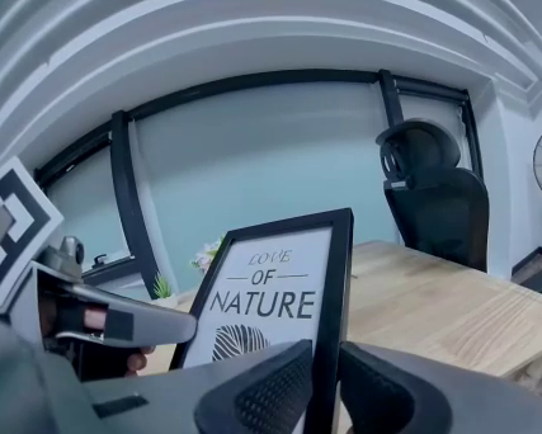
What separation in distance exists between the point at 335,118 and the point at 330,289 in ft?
4.113

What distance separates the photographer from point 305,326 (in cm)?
11.3

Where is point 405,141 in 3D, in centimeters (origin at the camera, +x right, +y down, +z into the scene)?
(36.2, -23.2, 44.7)

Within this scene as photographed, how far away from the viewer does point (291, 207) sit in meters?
1.142

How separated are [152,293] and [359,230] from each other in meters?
1.338

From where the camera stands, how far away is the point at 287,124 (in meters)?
1.124

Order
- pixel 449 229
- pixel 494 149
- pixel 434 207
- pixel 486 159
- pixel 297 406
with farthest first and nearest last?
pixel 486 159, pixel 494 149, pixel 434 207, pixel 449 229, pixel 297 406

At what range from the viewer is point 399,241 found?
1.134m

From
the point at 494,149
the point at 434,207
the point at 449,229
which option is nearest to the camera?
the point at 449,229

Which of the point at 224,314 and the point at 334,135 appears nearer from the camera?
the point at 224,314

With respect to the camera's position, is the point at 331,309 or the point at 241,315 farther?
the point at 241,315

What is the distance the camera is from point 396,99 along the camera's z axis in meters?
1.010

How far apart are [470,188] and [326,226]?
39.1cm

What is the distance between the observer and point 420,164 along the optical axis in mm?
431

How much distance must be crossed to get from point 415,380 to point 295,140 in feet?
3.960

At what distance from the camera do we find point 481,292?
0.703 ft

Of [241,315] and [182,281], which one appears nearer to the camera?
[241,315]

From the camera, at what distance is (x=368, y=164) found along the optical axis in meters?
1.122

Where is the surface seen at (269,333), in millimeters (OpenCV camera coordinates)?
(-4, 82, 123)

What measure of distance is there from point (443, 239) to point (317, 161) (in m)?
0.847

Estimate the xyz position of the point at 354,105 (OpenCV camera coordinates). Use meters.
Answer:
(0.498, -0.748, 1.110)

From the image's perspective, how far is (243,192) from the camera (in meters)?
1.145

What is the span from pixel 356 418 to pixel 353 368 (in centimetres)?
3.2
